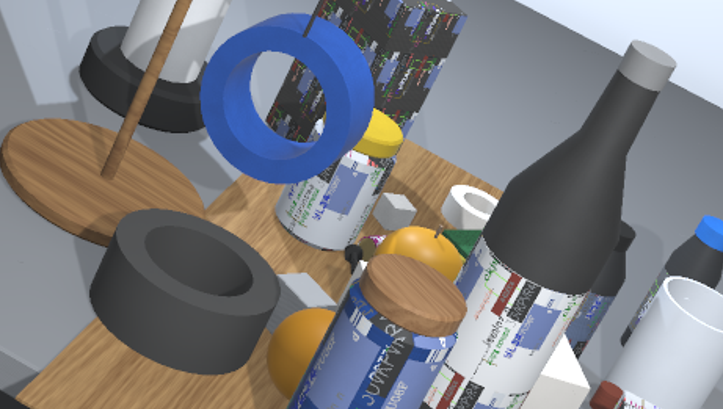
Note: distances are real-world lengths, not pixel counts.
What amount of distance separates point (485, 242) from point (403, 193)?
0.397 m

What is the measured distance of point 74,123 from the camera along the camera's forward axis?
1324 mm

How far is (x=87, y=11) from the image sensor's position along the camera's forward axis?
1.553 meters

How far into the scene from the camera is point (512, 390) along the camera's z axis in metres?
1.138

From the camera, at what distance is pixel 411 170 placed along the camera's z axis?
1.562m

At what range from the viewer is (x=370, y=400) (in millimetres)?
1035

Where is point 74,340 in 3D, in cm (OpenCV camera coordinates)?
(-17.7, 8.4, 110.5)

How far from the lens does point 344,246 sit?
4.456 ft

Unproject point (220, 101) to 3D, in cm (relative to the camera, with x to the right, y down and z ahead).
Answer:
(-9.7, -7.1, 122.8)

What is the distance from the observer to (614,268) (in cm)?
133.1

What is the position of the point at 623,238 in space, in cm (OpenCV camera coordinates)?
(19.0, 2.5, 132.4)

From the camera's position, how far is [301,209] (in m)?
1.340

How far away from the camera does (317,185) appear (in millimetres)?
1329
